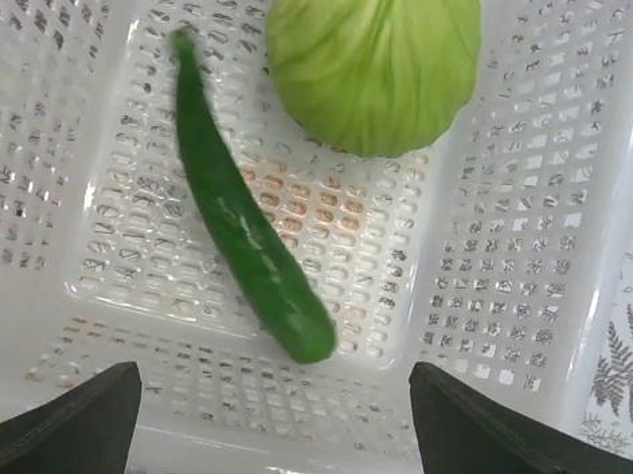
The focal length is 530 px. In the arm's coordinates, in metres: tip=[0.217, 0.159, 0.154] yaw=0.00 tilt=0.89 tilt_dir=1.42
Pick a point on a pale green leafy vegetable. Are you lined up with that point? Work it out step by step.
Pale green leafy vegetable: at (375, 55)
Going straight down, the gripper lands at: (231, 345)
Gap right in the picture ≈ 0.051 m
Gap up in the picture ≈ 0.122 m
Picture right, in the arm's axes = (cos(yaw), sin(yaw)) = (cos(0.00), sin(0.00)) = (1.000, 0.000)
Picture up, in the arm's axes = (-sin(yaw), cos(yaw)) = (0.000, 1.000)
Move = gap right * picture right + gap up * picture up = 0.051 * (1.000, 0.000) + 0.122 * (0.000, 1.000) = (0.051, 0.122) m
Target = tip + move = (0.217, 0.159) + (0.051, 0.122) = (0.268, 0.281) m
Distance to move = sqrt(0.051^2 + 0.122^2) = 0.132 m
Lined up (within 0.02 m)? 0.132 >= 0.02, so no
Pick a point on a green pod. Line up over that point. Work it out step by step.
Green pod: at (251, 250)
Going straight down, the gripper lands at: (231, 345)
Gap right in the picture ≈ 0.008 m
Gap up in the picture ≈ 0.048 m
Picture right, in the arm's axes = (cos(yaw), sin(yaw)) = (cos(0.00), sin(0.00)) = (1.000, 0.000)
Picture up, in the arm's axes = (-sin(yaw), cos(yaw)) = (0.000, 1.000)
Move = gap right * picture right + gap up * picture up = 0.008 * (1.000, 0.000) + 0.048 * (0.000, 1.000) = (0.008, 0.048) m
Target = tip + move = (0.217, 0.159) + (0.008, 0.048) = (0.225, 0.207) m
Distance to move = sqrt(0.008^2 + 0.048^2) = 0.049 m
Lined up before the move (within 0.02 m)? 0.049 >= 0.02, so no
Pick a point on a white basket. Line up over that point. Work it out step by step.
White basket: at (10, 183)
Going straight down, the gripper lands at: (231, 345)
Gap right in the picture ≈ -0.094 m
Gap up in the picture ≈ 0.070 m
Picture right, in the arm's axes = (cos(yaw), sin(yaw)) = (cos(0.00), sin(0.00)) = (1.000, 0.000)
Picture up, in the arm's axes = (-sin(yaw), cos(yaw)) = (0.000, 1.000)
Move = gap right * picture right + gap up * picture up = -0.094 * (1.000, 0.000) + 0.070 * (0.000, 1.000) = (-0.094, 0.070) m
Target = tip + move = (0.217, 0.159) + (-0.094, 0.070) = (0.123, 0.229) m
Distance to move = sqrt((-0.094)^2 + 0.070^2) = 0.117 m
Lined up before the move (within 0.02 m)? 0.117 >= 0.02, so no
